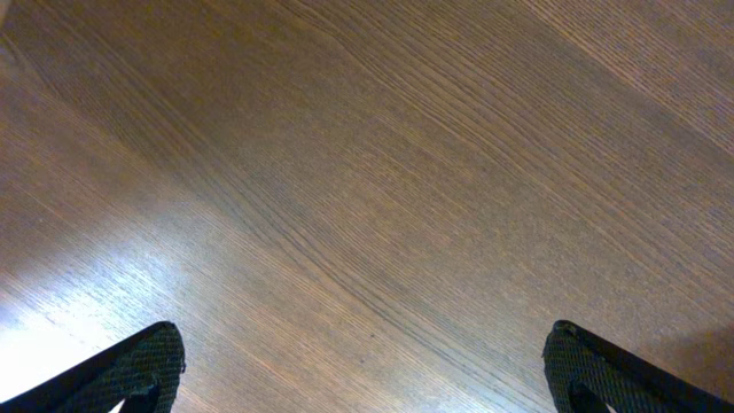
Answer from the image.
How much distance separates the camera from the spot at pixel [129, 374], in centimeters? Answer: 7.4 centimetres
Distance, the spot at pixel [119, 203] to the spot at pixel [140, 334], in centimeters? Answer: 31.0 centimetres
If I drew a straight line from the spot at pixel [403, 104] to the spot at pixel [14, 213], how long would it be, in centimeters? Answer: 37.8 centimetres
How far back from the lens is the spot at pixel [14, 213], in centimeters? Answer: 35.0 centimetres
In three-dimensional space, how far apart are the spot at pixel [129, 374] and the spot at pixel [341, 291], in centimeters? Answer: 25.6 centimetres
